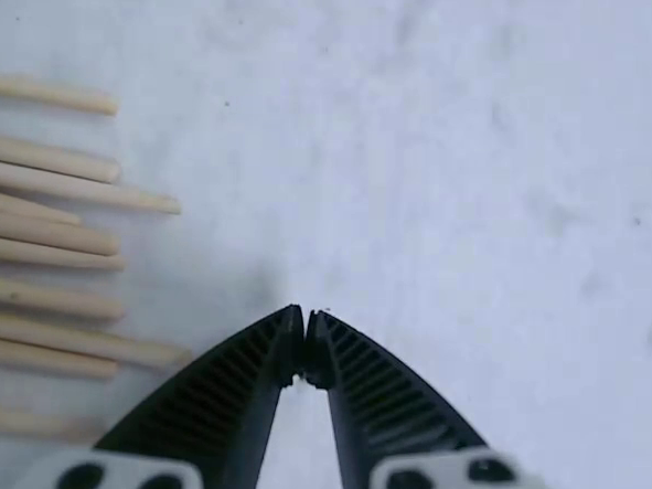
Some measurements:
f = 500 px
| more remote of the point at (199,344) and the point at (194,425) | the point at (199,344) |
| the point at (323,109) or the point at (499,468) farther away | the point at (323,109) |
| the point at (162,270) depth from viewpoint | 13.3 cm |
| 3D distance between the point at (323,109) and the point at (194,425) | 9.7 cm |
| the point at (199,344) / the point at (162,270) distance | 2.3 cm |
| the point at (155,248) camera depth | 13.2 cm |
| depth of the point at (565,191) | 17.8 cm |
